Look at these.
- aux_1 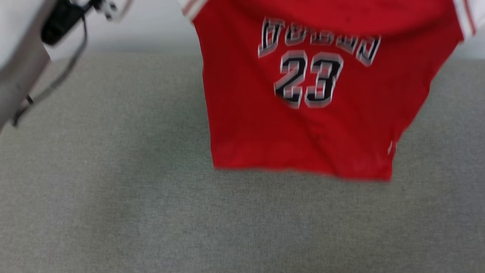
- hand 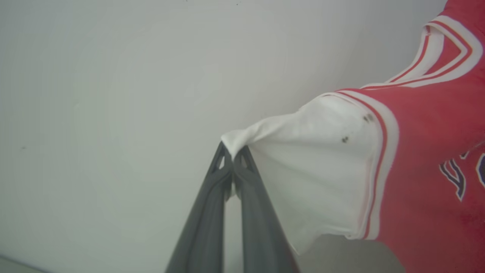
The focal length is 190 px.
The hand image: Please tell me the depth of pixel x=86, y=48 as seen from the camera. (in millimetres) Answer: 278 millimetres
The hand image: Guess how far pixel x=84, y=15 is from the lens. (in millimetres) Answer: 266 millimetres
